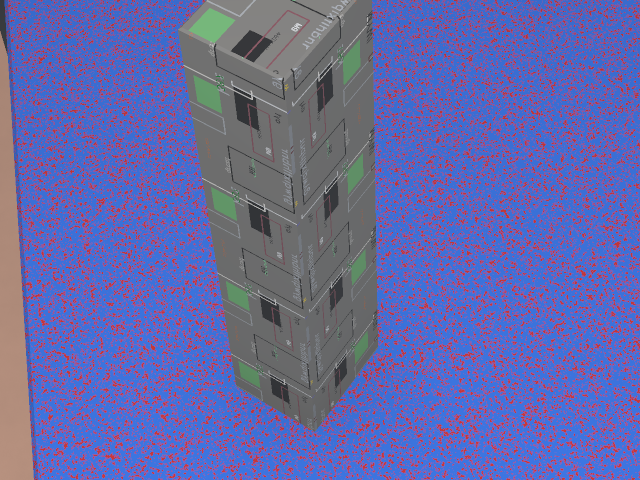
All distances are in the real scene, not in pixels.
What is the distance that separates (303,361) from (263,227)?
74 millimetres

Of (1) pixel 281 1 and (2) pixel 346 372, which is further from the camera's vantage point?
(2) pixel 346 372

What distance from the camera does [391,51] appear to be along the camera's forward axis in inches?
27.86

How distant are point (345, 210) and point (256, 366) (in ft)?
0.304

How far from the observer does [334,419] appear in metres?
0.602

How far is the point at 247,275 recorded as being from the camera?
53.5cm

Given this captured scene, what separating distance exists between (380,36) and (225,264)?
0.688 ft

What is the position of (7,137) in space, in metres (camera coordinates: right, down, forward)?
(-0.308, -0.101, 1.562)

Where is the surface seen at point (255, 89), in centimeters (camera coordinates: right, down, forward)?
(-1.8, -4.2, 44.6)

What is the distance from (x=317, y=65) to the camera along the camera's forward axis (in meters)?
0.448

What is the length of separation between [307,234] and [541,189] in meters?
0.188

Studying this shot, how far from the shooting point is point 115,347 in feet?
2.048

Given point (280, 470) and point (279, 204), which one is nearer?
point (279, 204)

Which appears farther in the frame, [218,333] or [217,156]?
[218,333]

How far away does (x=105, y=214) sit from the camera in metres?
0.662

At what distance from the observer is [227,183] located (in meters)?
0.496

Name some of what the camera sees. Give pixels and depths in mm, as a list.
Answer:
- box [289, 190]: 476 mm

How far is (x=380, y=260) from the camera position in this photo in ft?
2.110
